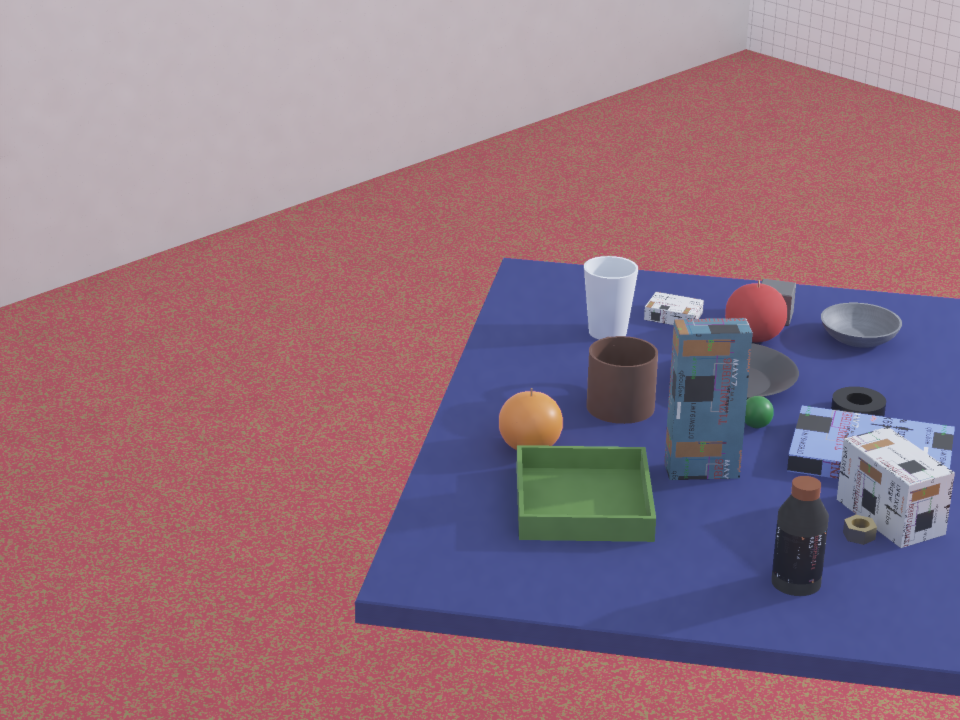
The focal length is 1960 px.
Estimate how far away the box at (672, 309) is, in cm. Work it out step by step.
Physical size ≈ 7.6 cm
Edges: (646, 305), (701, 314)
Apparent size = sqrt((701 - 646)^2 + (314 - 305)^2) = 56 px
Depth = focal length * physical size / apparent size = 1960 * 7.6 / 56 = 266.0 cm
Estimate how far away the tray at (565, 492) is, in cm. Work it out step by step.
Physical size ≈ 15.6 cm
Edges: (517, 492), (652, 494)
Apparent size = sqrt((652 - 517)^2 + (494 - 492)^2) = 135 px
Depth = focal length * physical size / apparent size = 1960 * 15.6 / 135 = 226.5 cm
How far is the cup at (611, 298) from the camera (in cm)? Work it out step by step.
Physical size ≈ 6.1 cm
Edges: (586, 298), (632, 298)
Apparent size = 632 - 586 = 46 px
Depth = focal length * physical size / apparent size = 1960 * 6.1 / 46 = 259.9 cm
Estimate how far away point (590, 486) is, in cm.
228.1
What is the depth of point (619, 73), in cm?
590.8
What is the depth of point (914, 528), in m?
2.174
